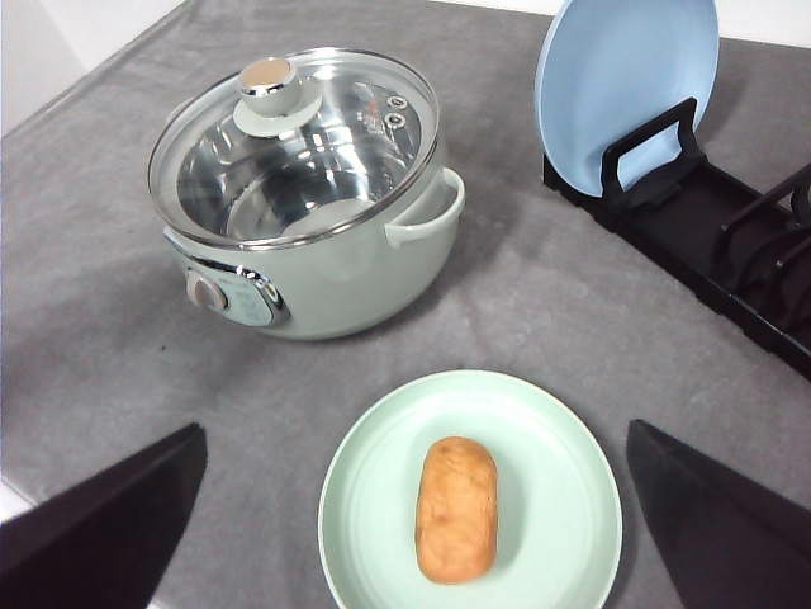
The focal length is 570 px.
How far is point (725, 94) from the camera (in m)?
0.623
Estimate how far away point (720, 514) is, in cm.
9.0
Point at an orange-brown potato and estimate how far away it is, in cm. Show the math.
Pixel: (458, 517)
Edges: (456, 437), (456, 582)
Apparent size = 582 − 437 = 145 px
Actual size ≈ 8.9 cm
Distance from the camera = focal length × actual size / apparent size = 570 × 8.9 / 145 = 35.0 cm
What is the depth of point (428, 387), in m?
0.444
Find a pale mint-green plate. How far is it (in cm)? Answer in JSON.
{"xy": [559, 497], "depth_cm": 39.4}
